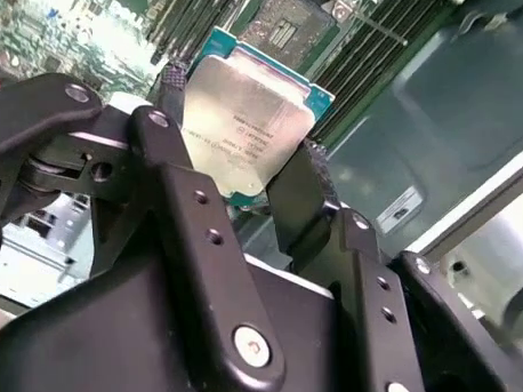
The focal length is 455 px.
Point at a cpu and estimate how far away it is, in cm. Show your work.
Pixel: (258, 111)
Edges: (184, 89), (291, 154)
Apparent size = √((291 − 184)² + (154 − 89)²) = 125 px
Real size ≈ 4.2 cm
Distance from the camera = focal length × real size / apparent size = 455 × 4.2 / 125 = 15.3 cm
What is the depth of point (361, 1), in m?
0.312
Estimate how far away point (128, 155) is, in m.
0.104
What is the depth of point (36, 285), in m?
0.352
